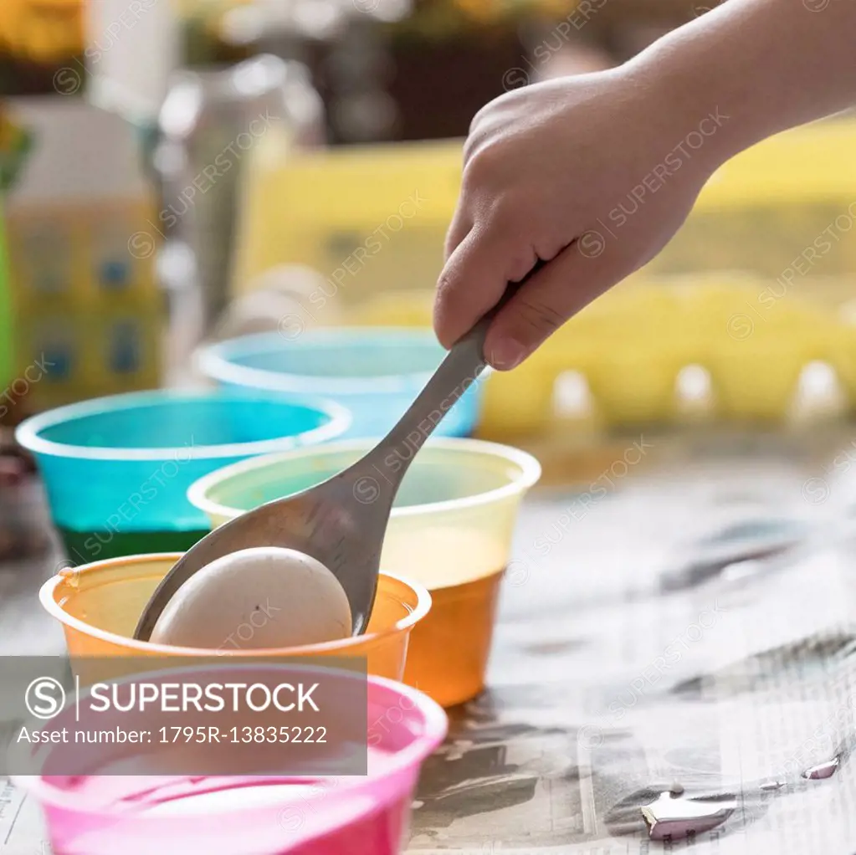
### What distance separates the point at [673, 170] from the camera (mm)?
485

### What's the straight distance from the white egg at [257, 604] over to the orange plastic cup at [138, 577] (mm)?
64

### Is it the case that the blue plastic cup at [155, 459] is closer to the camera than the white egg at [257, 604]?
no

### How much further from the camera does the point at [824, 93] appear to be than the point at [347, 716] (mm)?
69

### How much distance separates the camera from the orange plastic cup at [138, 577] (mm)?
498

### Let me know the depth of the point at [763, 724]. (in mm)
509

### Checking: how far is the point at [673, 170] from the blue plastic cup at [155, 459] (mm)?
183

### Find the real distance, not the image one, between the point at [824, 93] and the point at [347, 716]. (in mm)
205

